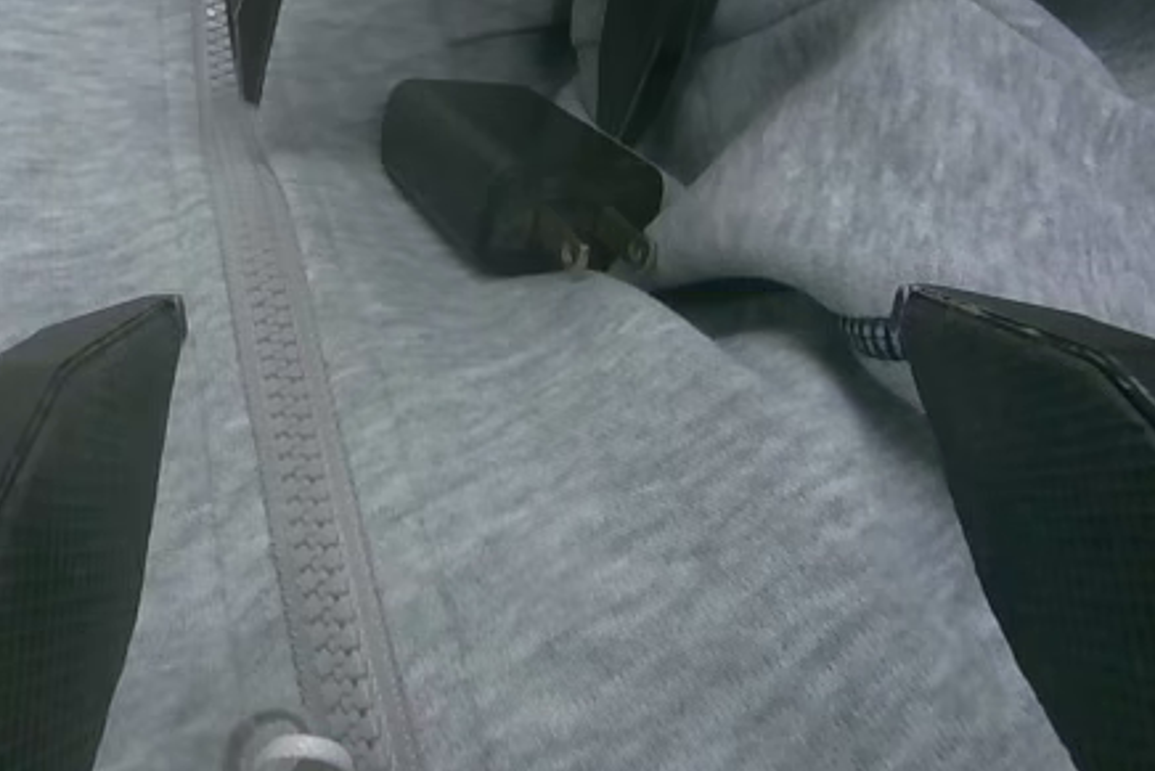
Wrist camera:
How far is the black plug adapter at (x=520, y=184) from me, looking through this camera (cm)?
Approximately 17.0 cm.
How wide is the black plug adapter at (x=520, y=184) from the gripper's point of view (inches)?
About 2.0 in.
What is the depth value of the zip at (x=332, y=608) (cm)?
It's about 13.0 cm away.
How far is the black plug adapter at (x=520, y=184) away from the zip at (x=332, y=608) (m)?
Estimated: 0.074 m.
